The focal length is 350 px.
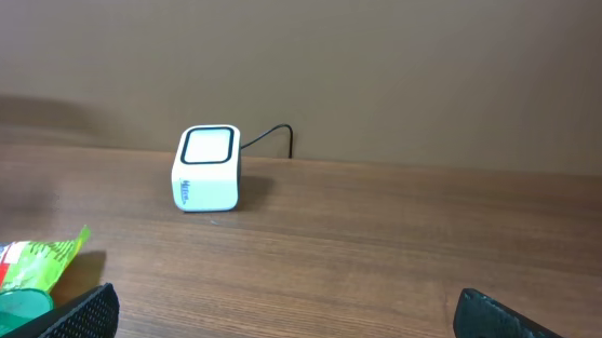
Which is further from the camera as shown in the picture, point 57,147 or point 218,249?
point 57,147

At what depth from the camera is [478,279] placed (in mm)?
359

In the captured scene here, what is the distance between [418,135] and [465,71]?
11.7 cm

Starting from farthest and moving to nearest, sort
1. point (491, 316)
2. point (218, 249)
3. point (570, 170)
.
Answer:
point (570, 170) → point (218, 249) → point (491, 316)

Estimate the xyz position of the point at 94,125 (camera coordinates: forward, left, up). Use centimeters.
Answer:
(68.7, 41.6, 8.7)

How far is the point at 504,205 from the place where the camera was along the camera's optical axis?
48.8cm

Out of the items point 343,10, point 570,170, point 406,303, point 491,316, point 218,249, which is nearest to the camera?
point 491,316

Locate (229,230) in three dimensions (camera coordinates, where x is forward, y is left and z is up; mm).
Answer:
(439, 90, -78)

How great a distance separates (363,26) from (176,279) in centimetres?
43.1

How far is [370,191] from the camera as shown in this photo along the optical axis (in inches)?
20.80

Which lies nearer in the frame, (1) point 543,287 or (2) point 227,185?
(1) point 543,287

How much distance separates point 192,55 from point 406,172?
40.9cm

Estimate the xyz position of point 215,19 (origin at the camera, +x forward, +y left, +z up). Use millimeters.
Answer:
(559, 137, 239)

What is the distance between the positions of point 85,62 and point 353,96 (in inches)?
19.33

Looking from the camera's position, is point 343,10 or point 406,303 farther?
point 343,10

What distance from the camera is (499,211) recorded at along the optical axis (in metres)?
0.476

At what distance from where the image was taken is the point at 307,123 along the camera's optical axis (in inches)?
24.11

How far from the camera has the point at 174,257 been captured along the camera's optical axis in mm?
391

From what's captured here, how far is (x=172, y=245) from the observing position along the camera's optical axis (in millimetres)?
412

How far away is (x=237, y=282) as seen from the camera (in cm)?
35.5

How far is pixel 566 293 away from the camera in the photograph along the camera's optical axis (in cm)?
34.3

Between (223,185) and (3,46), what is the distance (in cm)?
55.6

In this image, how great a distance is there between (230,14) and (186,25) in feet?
0.262
